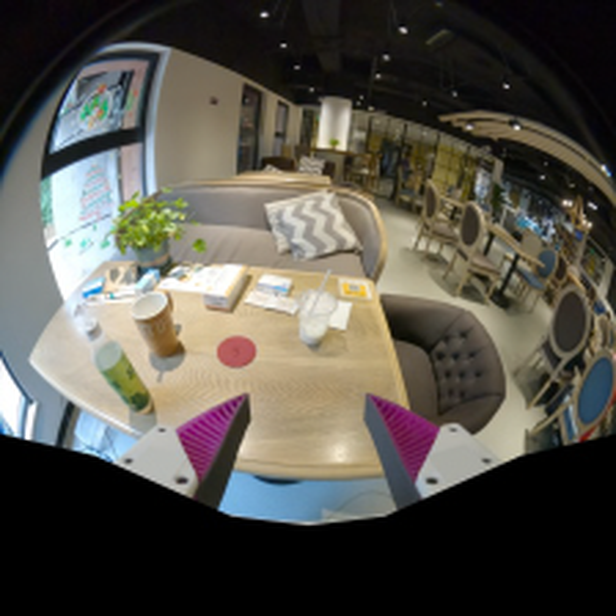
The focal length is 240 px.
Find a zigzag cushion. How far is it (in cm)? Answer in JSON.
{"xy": [309, 224], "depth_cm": 133.8}
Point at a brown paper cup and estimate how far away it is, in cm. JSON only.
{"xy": [158, 325], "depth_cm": 41.1}
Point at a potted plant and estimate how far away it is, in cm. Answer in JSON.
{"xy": [144, 229], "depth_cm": 58.2}
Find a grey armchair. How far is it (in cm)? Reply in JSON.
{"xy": [455, 353], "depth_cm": 78.0}
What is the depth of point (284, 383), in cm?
46.6
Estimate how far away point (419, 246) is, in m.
3.230
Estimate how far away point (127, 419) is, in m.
0.327
